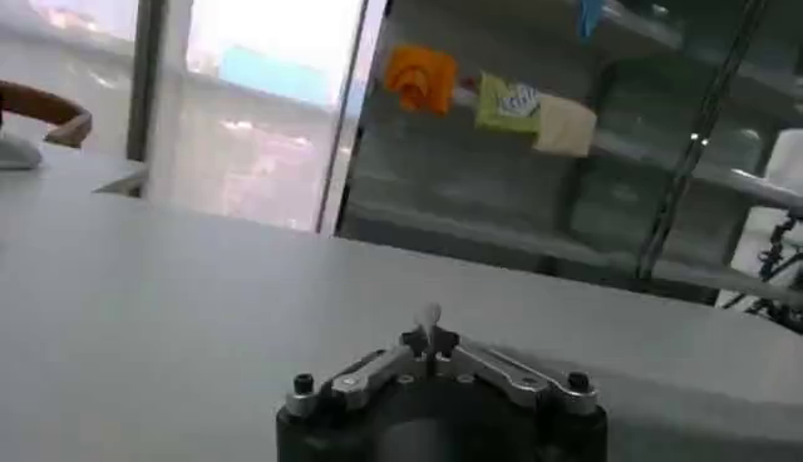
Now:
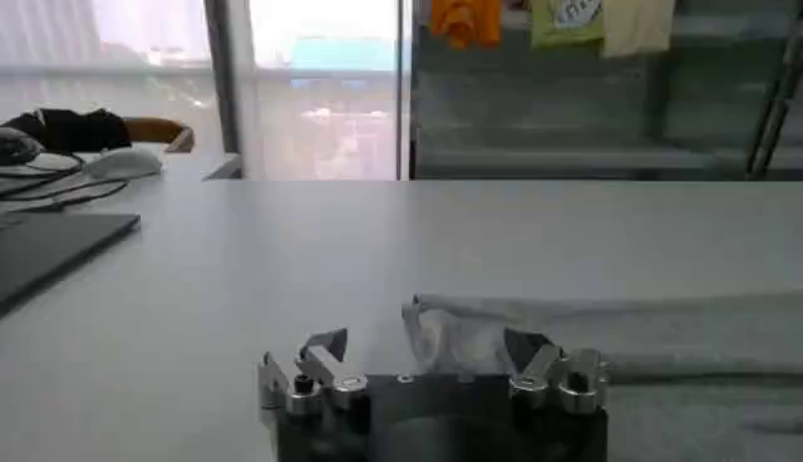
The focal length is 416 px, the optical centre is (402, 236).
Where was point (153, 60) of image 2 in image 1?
[57, 21]
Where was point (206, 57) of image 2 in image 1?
[128, 36]
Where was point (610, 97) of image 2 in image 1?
[530, 184]
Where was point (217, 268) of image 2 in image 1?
[86, 331]
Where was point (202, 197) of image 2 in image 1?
[86, 215]
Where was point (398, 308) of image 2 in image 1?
hidden
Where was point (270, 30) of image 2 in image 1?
[212, 35]
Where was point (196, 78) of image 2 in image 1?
[111, 60]
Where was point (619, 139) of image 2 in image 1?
[533, 224]
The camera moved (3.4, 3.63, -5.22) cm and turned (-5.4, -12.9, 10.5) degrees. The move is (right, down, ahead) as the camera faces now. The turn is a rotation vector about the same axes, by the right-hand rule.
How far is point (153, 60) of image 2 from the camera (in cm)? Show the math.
Match in image 1: (57, 21)
Lens distortion: small
With the camera's turn undone = (57, 21) rotated by (5.4, 12.9, -10.5) degrees = (150, 59)
Shift in x = 150 − 153 = -3 px, too small to triangulate
Depth ≈ 161.8 cm
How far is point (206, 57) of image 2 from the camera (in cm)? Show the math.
Match in image 1: (128, 36)
Lens distortion: small
With the camera's turn undone = (128, 36) rotated by (5.4, 12.9, -10.5) degrees = (207, 55)
Shift in y = 55 − 57 = -2 px, too small to triangulate
Depth ≈ 162.0 cm
